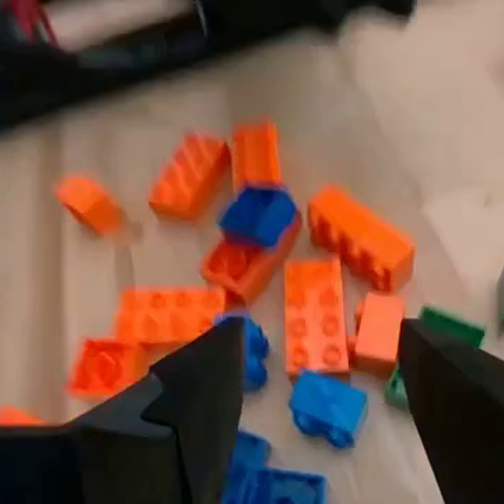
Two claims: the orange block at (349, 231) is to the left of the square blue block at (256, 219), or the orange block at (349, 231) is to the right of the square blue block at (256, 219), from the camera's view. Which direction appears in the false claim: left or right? left
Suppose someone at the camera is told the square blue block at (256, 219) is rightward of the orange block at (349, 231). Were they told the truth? no
